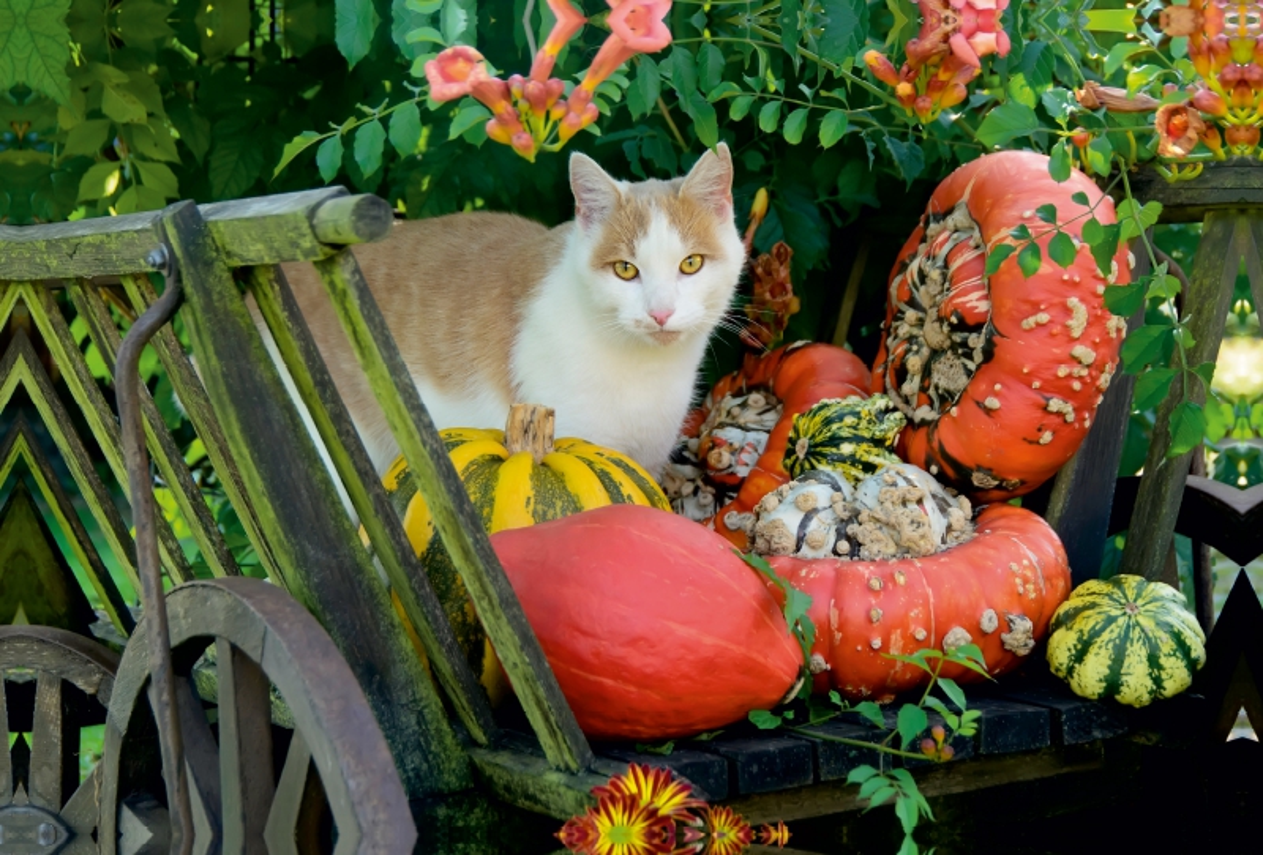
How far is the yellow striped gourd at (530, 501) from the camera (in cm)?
157.4
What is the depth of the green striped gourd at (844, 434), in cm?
161.2
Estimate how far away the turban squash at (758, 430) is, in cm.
174.1
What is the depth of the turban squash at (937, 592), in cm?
149.1
